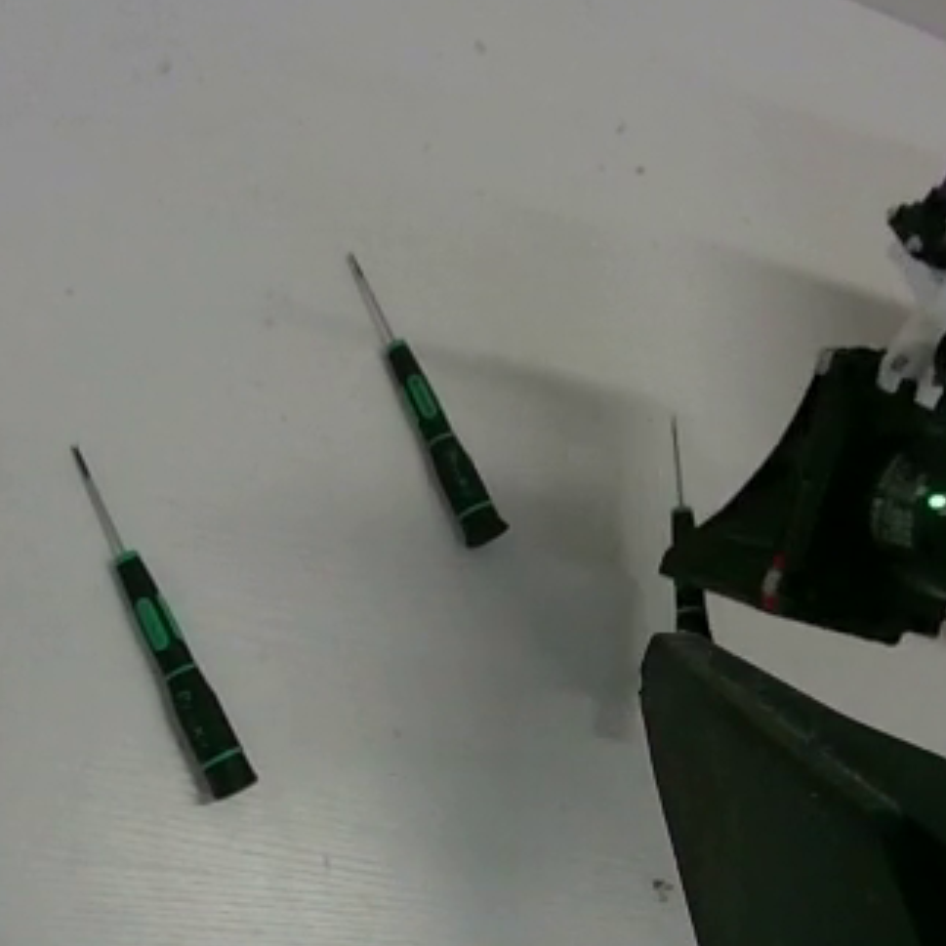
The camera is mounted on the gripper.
How far does the screwdriver at [212, 748] sit to either side of the jaws?
Options: 39 mm to the left | 39 mm to the right
39 mm to the left
Find the distance between the screwdriver at [212, 748] and the camera.
Options: 283 mm | 141 mm | 199 mm | 401 mm
401 mm
